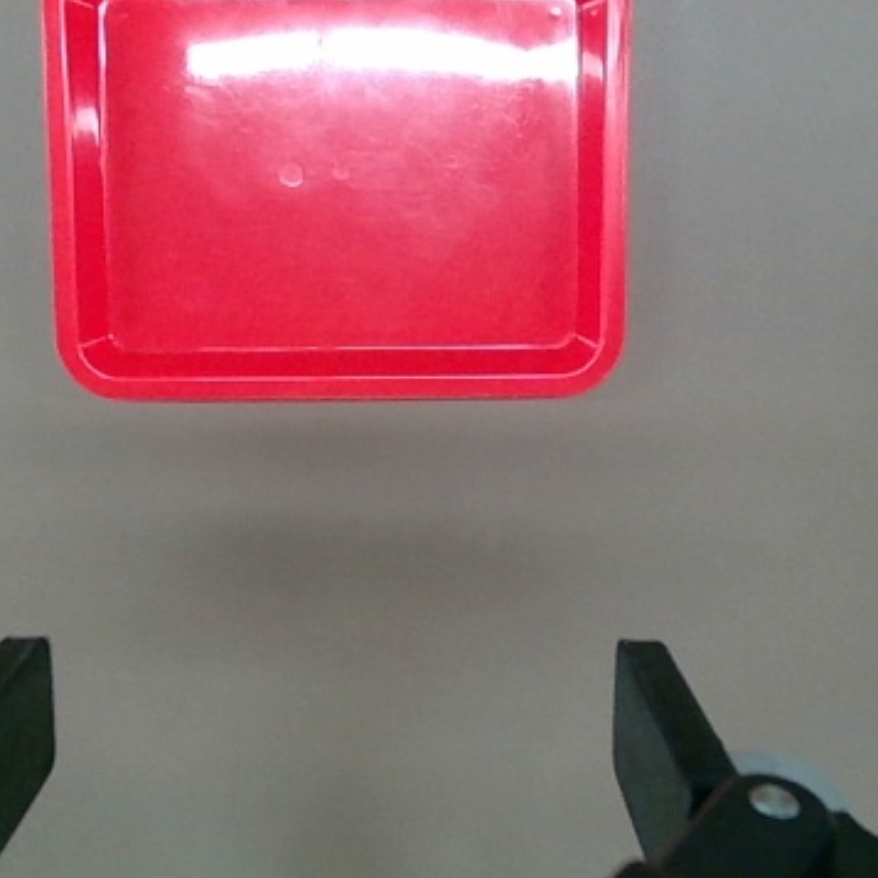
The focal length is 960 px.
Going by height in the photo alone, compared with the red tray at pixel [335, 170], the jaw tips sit lower.
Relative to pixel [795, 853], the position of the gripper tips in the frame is higher.
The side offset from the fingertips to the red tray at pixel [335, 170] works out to 0.028 m to the left.
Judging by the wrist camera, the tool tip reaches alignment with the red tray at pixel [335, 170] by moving up.
